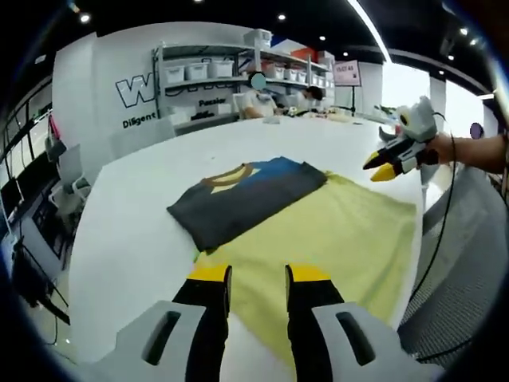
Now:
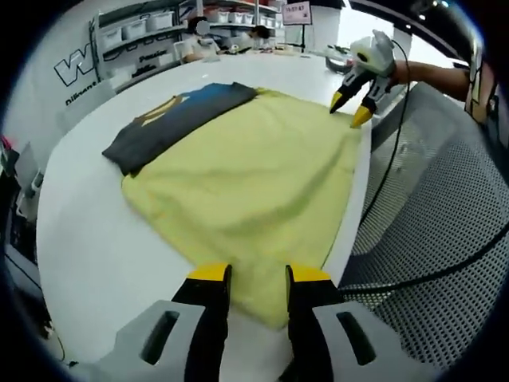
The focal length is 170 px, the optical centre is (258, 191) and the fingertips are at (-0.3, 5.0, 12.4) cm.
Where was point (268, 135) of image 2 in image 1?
[337, 230]
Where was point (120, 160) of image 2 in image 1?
[191, 229]
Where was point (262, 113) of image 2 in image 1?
[332, 205]
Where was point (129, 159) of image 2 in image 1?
[203, 232]
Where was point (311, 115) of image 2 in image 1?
[374, 207]
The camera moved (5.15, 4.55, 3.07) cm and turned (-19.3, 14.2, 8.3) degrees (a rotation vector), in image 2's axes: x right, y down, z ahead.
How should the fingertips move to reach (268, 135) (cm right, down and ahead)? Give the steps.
Same point in image 1: (337, 230)
Lens distortion: too large to triangulate
Depth: about 22.9 cm
Right of the camera: about 1.4 cm
Down from the camera: about -7.7 cm
Offset = (right, down, depth) - fingertips = (1.4, -7.7, 22.9) - (-0.3, 5.0, 12.4) = (1.7, -12.7, 10.5) cm
Would closing now pinch that exact spot? no
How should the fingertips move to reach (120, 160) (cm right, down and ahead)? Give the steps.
Same point in image 1: (191, 229)
Lens distortion: too large to triangulate
Depth: about 18.7 cm
Right of the camera: about -20.6 cm
Down from the camera: about -4.5 cm
Offset = (right, down, depth) - fingertips = (-20.6, -4.5, 18.7) - (-0.3, 5.0, 12.4) = (-20.3, -9.5, 6.3) cm
Would closing now pinch that exact spot? no
